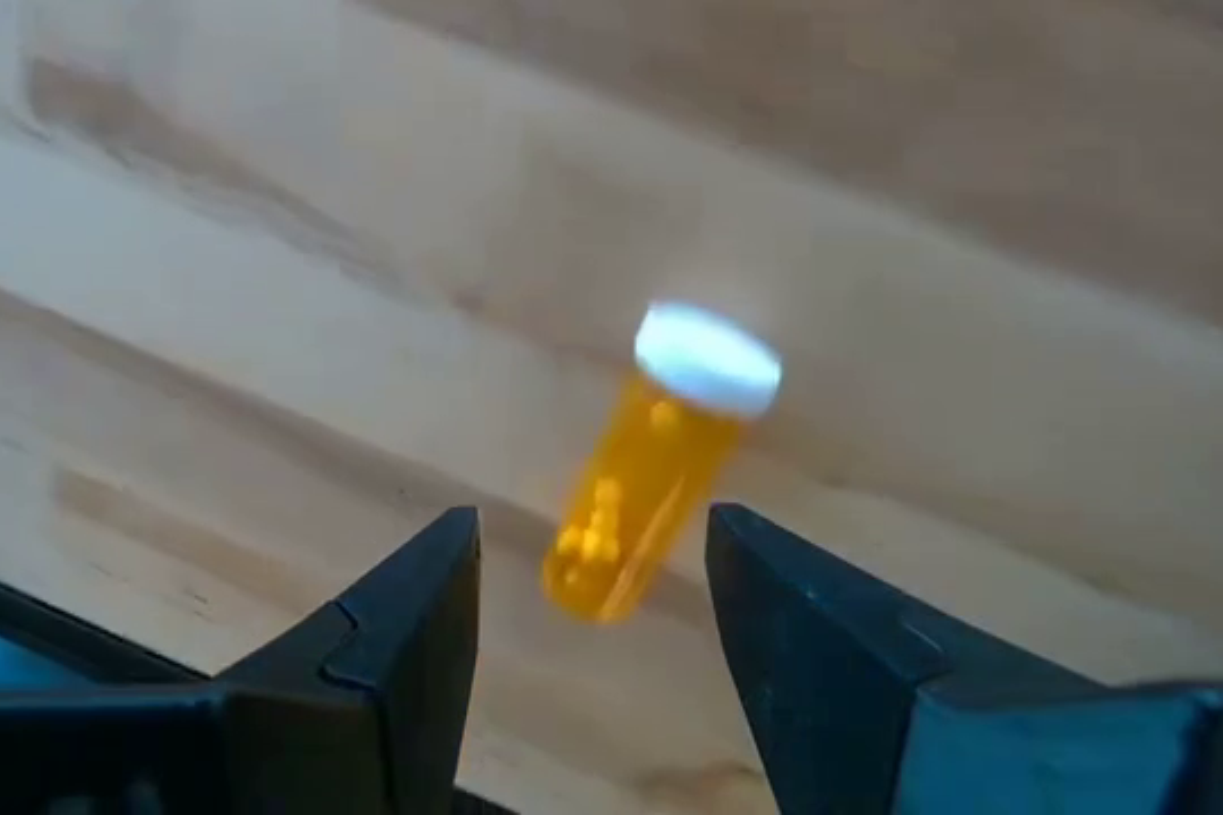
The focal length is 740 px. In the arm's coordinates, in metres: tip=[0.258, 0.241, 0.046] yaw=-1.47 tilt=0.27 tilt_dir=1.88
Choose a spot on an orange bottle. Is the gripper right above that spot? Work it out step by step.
Orange bottle: at (705, 381)
Spot straight below the gripper: (646, 408)
Gap right in the picture: about 0.012 m
Gap up in the picture: about 0.007 m
Picture right, in the arm's axes = (cos(yaw), sin(yaw)) = (cos(-1.47), sin(-1.47)) = (0.101, -0.995)
Picture up, in the arm's axes = (-sin(yaw), cos(yaw)) = (0.995, 0.101)
Move = gap right * picture right + gap up * picture up = 0.012 * (0.101, -0.995) + 0.007 * (0.995, 0.101) = (0.008, -0.011) m
New position = tip + move = (0.258, 0.241) + (0.008, -0.011) = (0.266, 0.230) m
Distance to move = sqrt(0.008^2 + (-0.011)^2) = 0.014 m
Lined up (within 0.02 m)? 0.014 < 0.02, so yes
